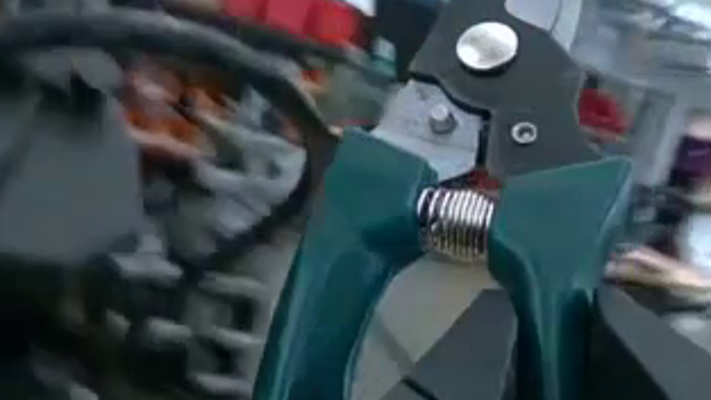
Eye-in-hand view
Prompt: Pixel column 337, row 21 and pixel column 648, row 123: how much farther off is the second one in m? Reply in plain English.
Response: Close to 2.55 m.

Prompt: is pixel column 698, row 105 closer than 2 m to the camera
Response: No.

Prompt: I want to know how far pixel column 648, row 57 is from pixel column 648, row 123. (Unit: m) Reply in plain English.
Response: About 0.47 m apart.

